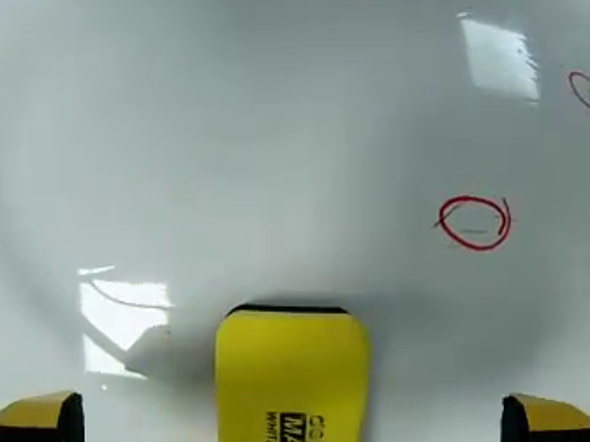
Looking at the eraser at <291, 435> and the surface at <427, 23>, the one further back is the surface at <427, 23>.
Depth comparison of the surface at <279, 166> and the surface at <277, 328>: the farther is the surface at <279, 166>.
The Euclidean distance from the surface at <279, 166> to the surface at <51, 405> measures 113 mm.
